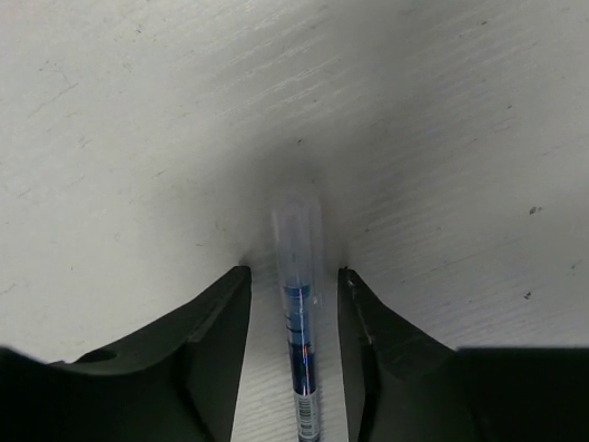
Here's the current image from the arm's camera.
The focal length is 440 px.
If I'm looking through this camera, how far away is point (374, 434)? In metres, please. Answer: Looks like 0.061 metres.
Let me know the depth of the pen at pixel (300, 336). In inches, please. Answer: Looks like 6.1 inches.
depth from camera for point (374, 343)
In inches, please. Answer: About 3.2 inches from the camera.
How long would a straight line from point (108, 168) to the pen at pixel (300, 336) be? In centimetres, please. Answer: It's about 8.5 centimetres.
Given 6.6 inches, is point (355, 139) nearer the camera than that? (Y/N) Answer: Y
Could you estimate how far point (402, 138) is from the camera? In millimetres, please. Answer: Maybe 122 millimetres.
